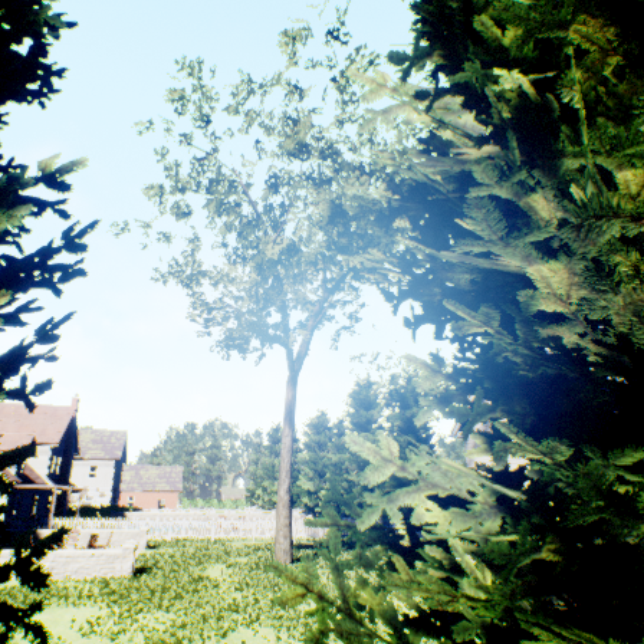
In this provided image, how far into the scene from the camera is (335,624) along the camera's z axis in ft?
8.33

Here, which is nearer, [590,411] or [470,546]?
[590,411]

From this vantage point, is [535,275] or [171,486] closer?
[535,275]

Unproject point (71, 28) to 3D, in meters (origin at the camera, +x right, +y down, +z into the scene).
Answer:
(-1.90, -2.22, 3.32)

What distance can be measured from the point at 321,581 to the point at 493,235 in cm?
1589

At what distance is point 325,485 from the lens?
1961 inches

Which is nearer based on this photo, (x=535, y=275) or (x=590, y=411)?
(x=535, y=275)

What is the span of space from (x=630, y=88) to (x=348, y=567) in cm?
298

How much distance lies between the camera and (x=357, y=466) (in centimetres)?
4185

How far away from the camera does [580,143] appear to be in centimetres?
288

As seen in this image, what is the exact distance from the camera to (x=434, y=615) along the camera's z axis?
2663 millimetres

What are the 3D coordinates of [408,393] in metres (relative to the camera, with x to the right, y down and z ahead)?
(6.78, 5.73, 37.78)

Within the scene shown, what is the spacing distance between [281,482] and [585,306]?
2020 centimetres

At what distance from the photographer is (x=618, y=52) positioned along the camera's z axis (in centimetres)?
242

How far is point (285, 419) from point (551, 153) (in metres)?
20.4

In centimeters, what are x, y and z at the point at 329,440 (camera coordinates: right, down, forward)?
(69, 1351, 5247)

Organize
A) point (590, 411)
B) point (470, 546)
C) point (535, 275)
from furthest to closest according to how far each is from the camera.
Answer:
point (470, 546)
point (590, 411)
point (535, 275)

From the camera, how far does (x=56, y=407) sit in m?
45.1

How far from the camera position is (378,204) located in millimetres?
21107

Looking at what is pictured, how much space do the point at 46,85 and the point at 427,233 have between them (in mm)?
3589

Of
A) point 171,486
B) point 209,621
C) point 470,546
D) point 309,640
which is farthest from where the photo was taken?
point 171,486

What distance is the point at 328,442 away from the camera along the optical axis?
52.4 meters

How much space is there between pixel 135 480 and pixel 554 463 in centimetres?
8548
